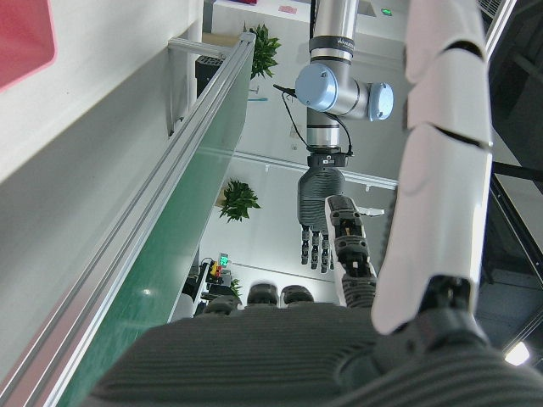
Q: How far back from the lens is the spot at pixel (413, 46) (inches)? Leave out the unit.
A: 5.1
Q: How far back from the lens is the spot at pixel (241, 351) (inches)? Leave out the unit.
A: 3.3
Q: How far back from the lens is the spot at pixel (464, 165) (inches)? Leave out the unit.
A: 3.8
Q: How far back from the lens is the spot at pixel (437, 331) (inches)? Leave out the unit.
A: 3.0
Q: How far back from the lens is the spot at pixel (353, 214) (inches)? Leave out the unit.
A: 13.0
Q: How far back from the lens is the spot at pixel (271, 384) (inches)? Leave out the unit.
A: 3.0
